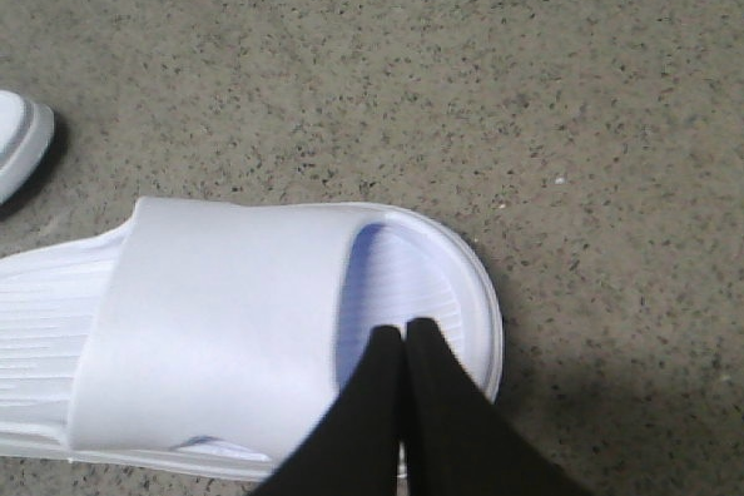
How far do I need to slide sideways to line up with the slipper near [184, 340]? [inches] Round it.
left 3 in
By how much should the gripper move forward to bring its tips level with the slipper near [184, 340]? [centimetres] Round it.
6 cm
